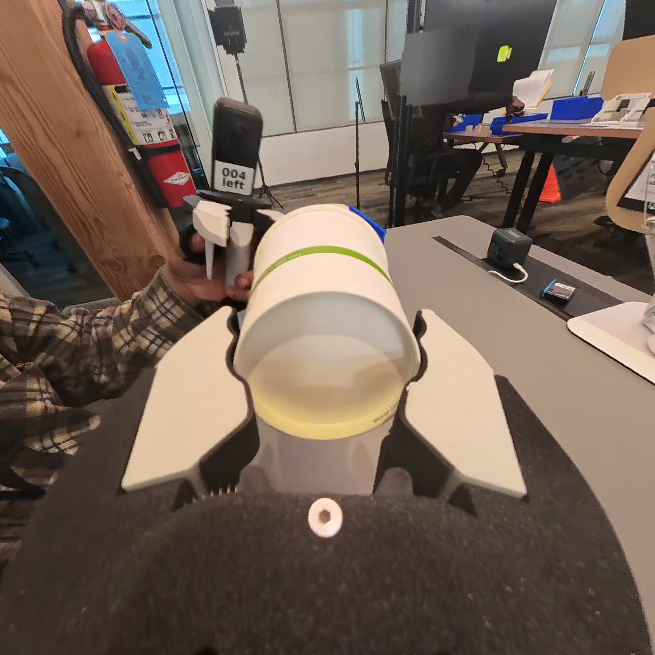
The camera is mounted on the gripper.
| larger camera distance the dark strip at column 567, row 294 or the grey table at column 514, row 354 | The dark strip |
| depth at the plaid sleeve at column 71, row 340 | 36.4 cm |
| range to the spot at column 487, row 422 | 7.2 cm |
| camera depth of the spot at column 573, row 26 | 453.2 cm |
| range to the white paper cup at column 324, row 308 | 8.1 cm |
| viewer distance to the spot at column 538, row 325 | 43.4 cm |
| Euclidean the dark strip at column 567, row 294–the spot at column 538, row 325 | 10.6 cm |
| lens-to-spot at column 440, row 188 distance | 262.7 cm |
